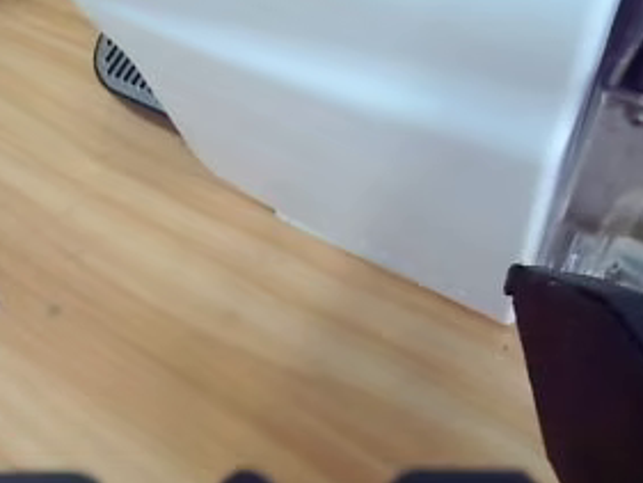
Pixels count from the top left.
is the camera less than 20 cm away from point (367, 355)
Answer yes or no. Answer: no
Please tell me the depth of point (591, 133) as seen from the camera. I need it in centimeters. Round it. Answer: 17 cm
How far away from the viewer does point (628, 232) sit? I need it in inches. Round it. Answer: 8 in
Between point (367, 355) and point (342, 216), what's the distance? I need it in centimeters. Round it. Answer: 7 cm
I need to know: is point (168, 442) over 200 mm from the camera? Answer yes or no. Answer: yes
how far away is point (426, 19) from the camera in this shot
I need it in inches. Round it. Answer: 6 in
